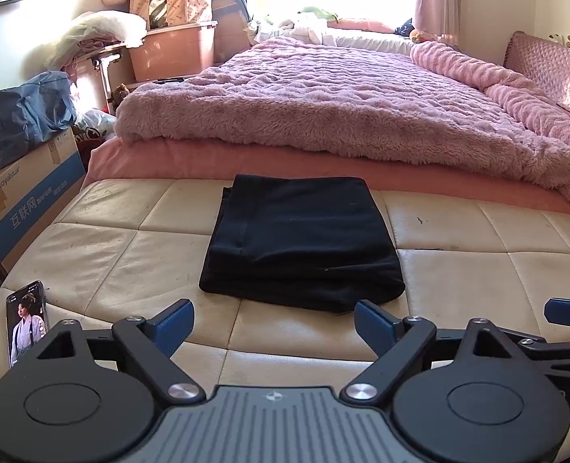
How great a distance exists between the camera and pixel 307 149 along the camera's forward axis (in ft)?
1.871

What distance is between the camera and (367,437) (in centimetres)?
4.6

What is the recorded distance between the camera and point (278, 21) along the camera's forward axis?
6.271ft

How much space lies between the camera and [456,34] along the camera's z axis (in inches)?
63.35

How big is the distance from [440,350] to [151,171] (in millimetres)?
602

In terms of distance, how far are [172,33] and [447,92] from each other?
1597 millimetres

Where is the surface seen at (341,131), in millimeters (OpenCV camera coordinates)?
(108, -190, 548)

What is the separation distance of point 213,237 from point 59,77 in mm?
1267

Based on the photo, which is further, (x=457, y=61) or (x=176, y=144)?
(x=457, y=61)

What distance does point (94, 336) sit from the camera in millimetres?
78

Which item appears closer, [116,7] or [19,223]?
[19,223]

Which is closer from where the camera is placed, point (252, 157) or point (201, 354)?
point (201, 354)

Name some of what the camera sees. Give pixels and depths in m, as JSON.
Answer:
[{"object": "black pants", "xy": [300, 240], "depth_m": 0.366}, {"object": "cardboard box", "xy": [24, 208], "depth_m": 0.850}, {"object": "blue bag", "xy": [29, 114], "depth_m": 0.795}, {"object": "cream quilted bench", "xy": [109, 244], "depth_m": 0.396}, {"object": "phone", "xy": [27, 321], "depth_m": 0.258}, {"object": "pink fuzzy blanket", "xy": [353, 98], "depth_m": 0.588}]

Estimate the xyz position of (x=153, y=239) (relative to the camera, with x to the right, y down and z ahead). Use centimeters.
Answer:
(-19.1, 1.1, 40.8)

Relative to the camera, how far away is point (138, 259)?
373 mm

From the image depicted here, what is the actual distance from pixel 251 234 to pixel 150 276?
14.2cm

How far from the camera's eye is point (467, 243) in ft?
1.309

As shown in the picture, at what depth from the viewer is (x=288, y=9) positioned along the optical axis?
6.306 feet
